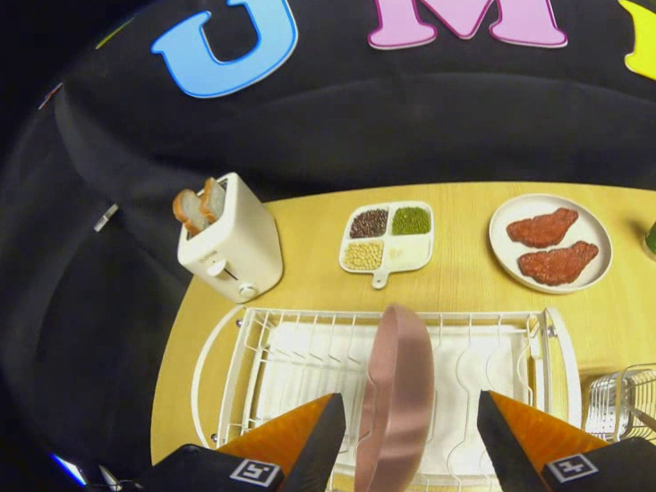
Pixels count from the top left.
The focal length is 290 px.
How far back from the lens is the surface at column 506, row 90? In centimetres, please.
38.6 cm

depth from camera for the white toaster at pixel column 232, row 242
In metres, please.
0.422 m

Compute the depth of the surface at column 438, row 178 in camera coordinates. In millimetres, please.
591 mm

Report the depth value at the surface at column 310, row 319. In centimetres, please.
43.3 cm

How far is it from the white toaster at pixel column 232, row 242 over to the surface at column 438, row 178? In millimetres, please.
441 mm

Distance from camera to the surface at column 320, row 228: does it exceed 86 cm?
no

